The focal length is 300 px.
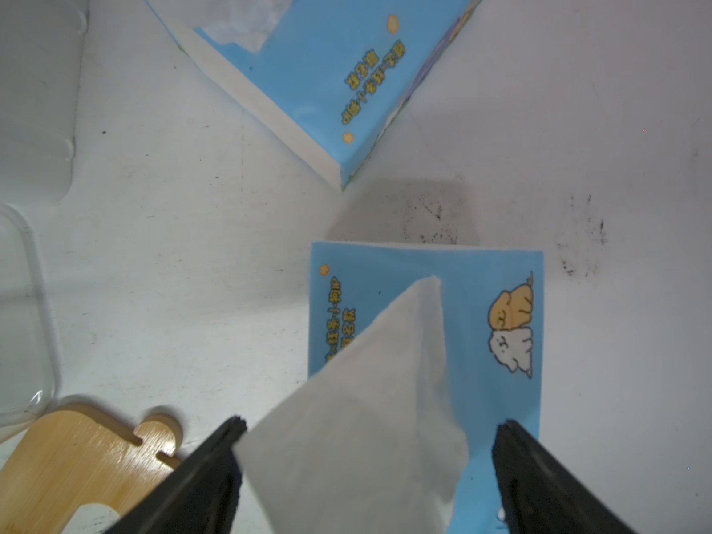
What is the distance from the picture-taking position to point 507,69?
17.8 cm

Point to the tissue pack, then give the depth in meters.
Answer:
(486, 283), 0.117 meters

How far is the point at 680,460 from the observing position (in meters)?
0.20

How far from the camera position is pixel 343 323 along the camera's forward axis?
0.372ft

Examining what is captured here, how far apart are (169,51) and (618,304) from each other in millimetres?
304

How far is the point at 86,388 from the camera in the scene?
168 millimetres

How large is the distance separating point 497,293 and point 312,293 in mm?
73

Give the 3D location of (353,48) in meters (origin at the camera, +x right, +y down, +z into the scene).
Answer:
(-0.001, -0.074, 0.109)

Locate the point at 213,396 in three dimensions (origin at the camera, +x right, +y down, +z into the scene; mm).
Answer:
(-81, 69, 173)

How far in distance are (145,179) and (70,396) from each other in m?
0.12

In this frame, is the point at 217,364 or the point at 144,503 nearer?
the point at 144,503

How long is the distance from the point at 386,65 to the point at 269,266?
0.11 m

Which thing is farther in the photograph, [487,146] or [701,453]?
[701,453]

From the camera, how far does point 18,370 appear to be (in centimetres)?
16.5

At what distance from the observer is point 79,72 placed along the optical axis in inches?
6.24

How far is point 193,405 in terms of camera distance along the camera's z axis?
17.3cm

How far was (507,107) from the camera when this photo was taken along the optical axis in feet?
0.59

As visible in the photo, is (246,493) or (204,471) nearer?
(204,471)
